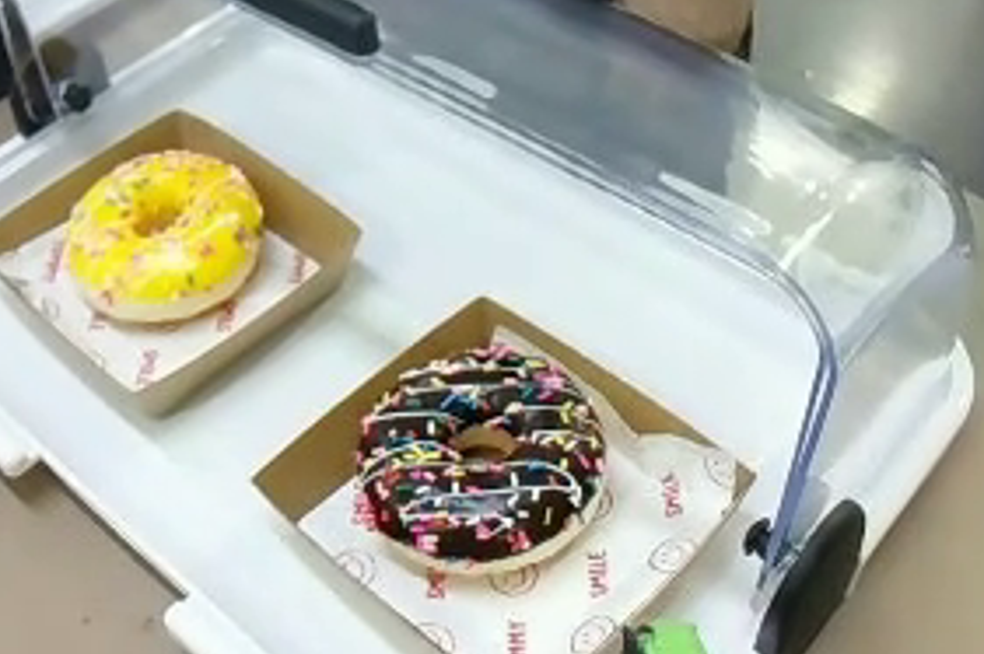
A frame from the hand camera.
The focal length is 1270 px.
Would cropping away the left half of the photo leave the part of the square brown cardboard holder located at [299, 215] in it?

no

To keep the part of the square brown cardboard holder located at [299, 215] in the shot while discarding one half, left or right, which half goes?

right

